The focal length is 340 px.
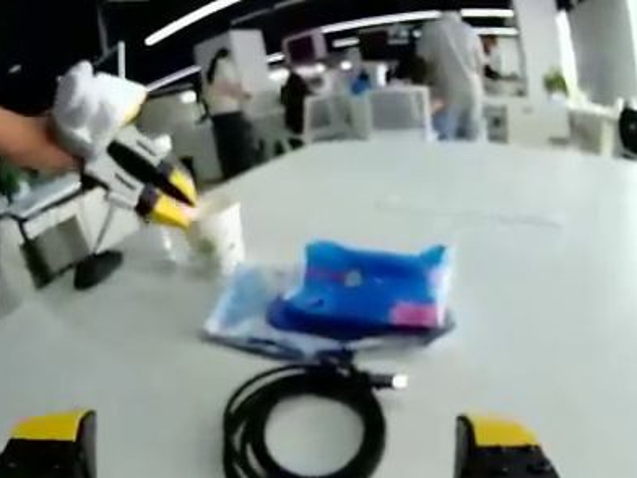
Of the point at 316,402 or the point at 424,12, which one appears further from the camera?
the point at 424,12

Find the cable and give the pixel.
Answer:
(303, 439)

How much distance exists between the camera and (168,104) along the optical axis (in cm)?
462.8

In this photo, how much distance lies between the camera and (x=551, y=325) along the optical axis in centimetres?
24.7

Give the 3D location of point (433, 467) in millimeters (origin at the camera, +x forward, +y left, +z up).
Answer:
(162, -73, -130)

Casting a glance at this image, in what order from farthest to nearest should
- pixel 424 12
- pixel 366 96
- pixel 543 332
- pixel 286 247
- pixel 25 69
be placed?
pixel 424 12 → pixel 25 69 → pixel 366 96 → pixel 286 247 → pixel 543 332

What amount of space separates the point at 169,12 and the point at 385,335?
5.372 meters

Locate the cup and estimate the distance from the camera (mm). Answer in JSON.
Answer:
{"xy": [216, 236], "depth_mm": 381}

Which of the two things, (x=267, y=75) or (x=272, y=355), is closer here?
(x=272, y=355)

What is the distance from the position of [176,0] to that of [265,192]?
4.837 m

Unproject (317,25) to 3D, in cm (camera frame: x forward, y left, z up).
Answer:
(480.0, -10.5, 345.1)

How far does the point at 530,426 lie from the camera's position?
0.169m

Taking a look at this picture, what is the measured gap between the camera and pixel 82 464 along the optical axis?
0.204 ft

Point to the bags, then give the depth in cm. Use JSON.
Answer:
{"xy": [359, 290], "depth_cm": 28.5}

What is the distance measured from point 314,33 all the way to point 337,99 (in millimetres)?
936

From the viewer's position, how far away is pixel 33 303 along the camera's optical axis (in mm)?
408

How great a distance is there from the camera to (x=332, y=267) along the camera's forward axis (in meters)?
0.310

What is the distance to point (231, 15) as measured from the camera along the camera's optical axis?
4.635m

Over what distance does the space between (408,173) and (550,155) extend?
447 millimetres

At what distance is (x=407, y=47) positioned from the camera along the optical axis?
2.922m
